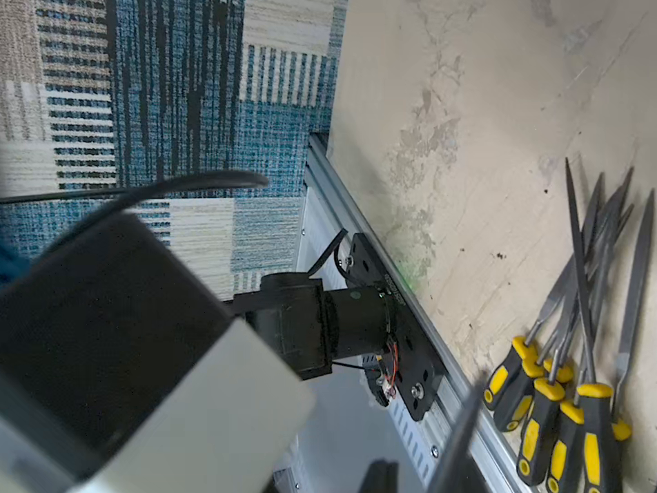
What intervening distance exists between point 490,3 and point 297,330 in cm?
29.3

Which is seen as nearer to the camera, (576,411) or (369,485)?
(369,485)

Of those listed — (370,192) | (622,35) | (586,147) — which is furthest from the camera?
(370,192)

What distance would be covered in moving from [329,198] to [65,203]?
0.328m

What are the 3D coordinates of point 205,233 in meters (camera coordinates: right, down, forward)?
(-0.174, -0.021, 0.744)

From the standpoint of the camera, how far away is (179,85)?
2.029ft

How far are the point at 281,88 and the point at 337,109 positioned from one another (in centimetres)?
10.0

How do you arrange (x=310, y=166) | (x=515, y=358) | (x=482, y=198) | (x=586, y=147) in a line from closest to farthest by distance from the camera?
1. (x=586, y=147)
2. (x=515, y=358)
3. (x=482, y=198)
4. (x=310, y=166)

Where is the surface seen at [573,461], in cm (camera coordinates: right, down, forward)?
(14.1, 11.5, 25.0)

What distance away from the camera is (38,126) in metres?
0.606

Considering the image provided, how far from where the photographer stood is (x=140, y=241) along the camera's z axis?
0.076m

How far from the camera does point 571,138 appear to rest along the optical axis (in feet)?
0.809

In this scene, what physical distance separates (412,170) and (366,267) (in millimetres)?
132

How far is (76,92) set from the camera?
596 mm

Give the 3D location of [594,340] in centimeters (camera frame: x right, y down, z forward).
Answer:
(14.8, 4.9, 23.8)

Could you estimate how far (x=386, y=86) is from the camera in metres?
0.462

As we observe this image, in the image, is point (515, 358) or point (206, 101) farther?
point (206, 101)

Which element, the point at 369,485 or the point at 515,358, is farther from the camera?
the point at 515,358

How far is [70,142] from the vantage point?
62.6 cm

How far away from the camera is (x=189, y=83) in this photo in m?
0.620

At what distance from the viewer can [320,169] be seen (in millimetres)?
670

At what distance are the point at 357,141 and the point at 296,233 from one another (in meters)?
0.276

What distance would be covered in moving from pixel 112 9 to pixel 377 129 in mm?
318
